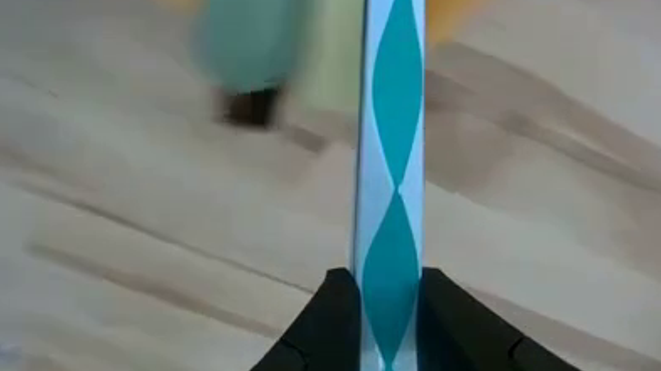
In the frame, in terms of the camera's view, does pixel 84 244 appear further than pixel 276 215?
Yes

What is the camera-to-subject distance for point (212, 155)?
234mm

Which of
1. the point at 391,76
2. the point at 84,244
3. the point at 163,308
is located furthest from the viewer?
the point at 163,308

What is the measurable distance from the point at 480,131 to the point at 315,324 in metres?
0.154

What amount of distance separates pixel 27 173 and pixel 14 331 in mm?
124

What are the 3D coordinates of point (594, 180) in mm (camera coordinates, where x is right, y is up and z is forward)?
(109, 2, 223)

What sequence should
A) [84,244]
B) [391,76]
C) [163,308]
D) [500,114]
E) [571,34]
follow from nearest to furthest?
[391,76], [571,34], [500,114], [84,244], [163,308]

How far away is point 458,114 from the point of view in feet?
0.695

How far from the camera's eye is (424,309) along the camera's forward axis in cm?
8.8

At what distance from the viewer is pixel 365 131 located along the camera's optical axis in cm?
9.2

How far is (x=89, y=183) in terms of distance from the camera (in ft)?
0.819

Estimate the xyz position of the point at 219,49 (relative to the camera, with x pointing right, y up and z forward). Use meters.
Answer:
(-0.041, 0.050, 0.206)

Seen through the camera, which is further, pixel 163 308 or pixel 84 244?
pixel 163 308

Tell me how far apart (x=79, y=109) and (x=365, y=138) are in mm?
174

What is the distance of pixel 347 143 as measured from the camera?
22.4 cm

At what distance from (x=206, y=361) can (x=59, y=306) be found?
0.086 meters

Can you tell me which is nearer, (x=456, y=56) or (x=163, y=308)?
(x=456, y=56)

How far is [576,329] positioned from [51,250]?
26.9 cm

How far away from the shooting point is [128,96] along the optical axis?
0.727 feet

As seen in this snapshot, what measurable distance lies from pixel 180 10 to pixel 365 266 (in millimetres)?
143

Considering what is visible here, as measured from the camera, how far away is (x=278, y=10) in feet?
0.642

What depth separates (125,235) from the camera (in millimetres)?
266

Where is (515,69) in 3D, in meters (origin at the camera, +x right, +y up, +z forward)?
(0.067, 0.042, 0.199)
